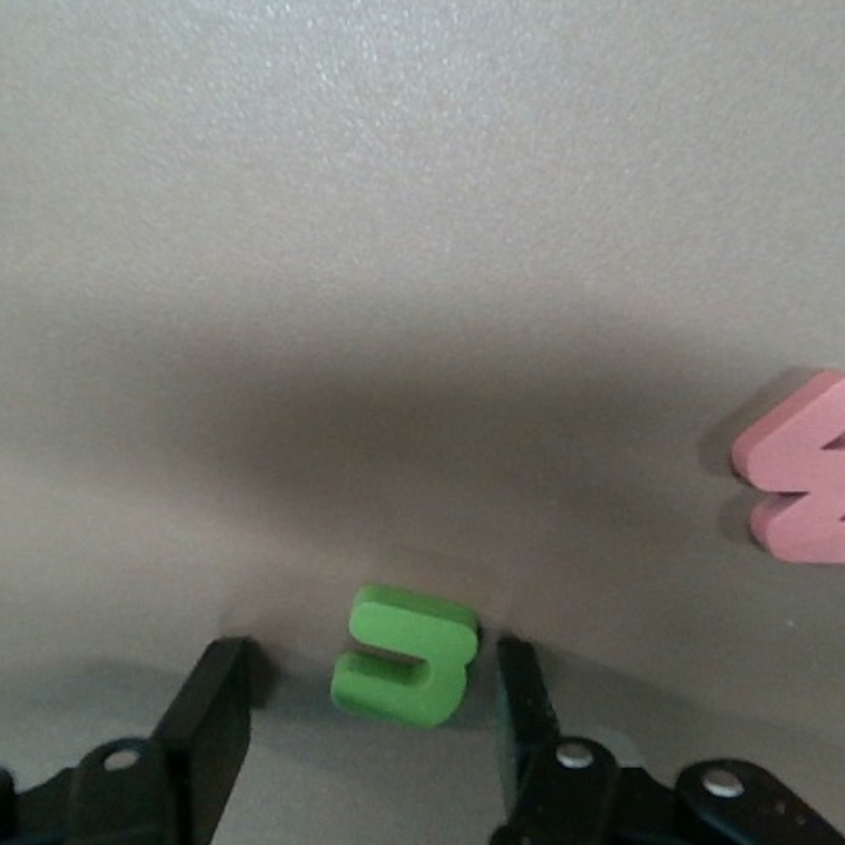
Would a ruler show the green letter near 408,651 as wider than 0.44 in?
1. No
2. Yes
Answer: 2.
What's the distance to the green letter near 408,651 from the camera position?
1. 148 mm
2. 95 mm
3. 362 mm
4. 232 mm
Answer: 1.
